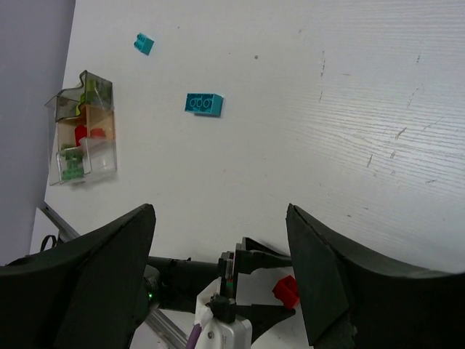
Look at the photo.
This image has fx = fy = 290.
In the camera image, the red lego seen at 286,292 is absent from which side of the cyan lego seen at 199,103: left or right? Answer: left
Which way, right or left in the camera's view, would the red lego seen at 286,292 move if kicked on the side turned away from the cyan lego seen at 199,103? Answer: left
